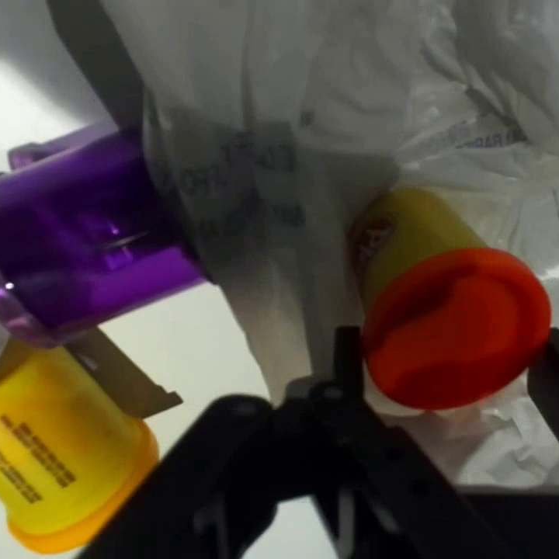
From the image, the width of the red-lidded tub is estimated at 5.9cm.
